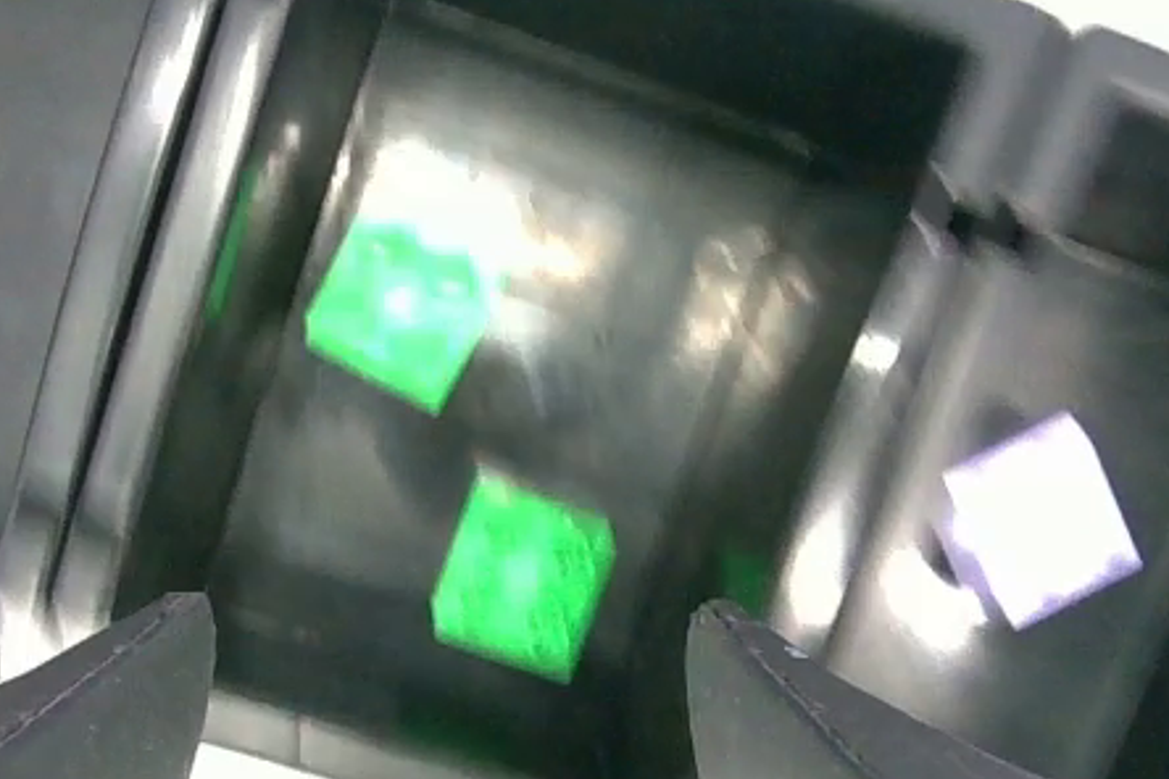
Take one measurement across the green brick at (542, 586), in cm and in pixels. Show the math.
Actual span ≈ 3.4 cm
Endpoints: (451, 552), (596, 606)
Span in the image = sqrt((596 - 451)^2 + (606 - 552)^2) = 155 px
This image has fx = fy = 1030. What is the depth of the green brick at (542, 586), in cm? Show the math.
Distance = focal length * actual span / span in the image = 1030 * 3.4 / 155 = 22.6 cm
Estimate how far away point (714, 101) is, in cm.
21.8
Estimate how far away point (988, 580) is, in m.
0.22
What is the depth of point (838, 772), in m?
0.09
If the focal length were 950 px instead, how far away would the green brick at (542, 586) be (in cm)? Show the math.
Distance = focal length * actual span / span in the image = 950 * 3.4 / 155 = 20.8 cm
